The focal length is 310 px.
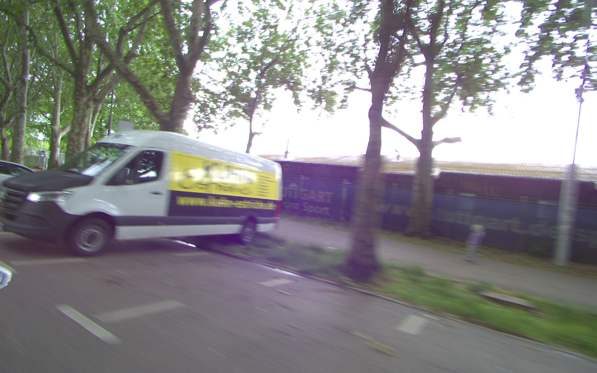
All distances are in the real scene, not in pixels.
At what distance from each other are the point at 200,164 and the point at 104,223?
2500 millimetres

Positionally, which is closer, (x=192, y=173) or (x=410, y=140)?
(x=192, y=173)

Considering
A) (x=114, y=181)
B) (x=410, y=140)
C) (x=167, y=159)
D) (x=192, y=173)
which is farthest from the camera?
(x=410, y=140)

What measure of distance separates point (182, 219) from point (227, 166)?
1.87 m

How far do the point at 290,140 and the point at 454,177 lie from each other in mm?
12396

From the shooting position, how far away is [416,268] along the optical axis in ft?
24.6

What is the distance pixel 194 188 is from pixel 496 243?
11.9m

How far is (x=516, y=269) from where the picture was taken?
9268 mm

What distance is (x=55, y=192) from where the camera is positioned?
5025 mm

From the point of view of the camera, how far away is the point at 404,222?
47.1 feet

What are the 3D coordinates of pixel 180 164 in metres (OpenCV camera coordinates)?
(-2.70, -0.65, 6.94)

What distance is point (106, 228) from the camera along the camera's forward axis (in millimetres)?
5641

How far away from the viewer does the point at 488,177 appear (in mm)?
16596

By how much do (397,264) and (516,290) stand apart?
260 cm

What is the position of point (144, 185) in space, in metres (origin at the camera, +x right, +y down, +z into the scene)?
(-3.14, -0.19, 6.22)

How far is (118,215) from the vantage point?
581 cm

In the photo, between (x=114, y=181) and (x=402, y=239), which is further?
(x=402, y=239)

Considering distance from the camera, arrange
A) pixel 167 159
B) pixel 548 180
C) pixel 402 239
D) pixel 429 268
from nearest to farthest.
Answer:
pixel 167 159 < pixel 429 268 < pixel 402 239 < pixel 548 180

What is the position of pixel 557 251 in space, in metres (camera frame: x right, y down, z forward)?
(8.81, 1.85, 10.47)

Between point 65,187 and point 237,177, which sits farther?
point 237,177

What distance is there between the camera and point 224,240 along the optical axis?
9282 mm

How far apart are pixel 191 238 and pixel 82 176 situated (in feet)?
12.9

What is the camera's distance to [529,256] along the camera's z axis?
11.6 m
